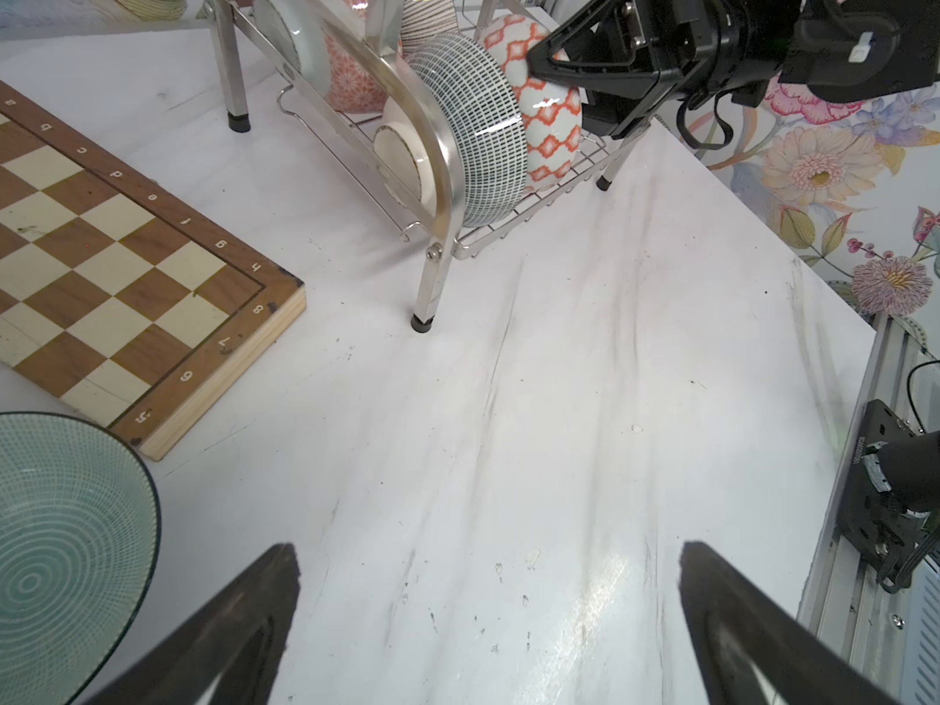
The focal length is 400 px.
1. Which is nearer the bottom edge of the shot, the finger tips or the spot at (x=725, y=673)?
The spot at (x=725, y=673).
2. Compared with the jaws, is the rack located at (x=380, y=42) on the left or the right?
Left.
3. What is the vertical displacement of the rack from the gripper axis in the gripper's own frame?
Up 12.2 cm.
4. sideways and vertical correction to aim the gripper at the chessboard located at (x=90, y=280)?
Left 21.7 cm, up 1.8 cm.
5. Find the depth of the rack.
18.6 cm.
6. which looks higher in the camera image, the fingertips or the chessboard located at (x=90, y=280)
The chessboard located at (x=90, y=280).
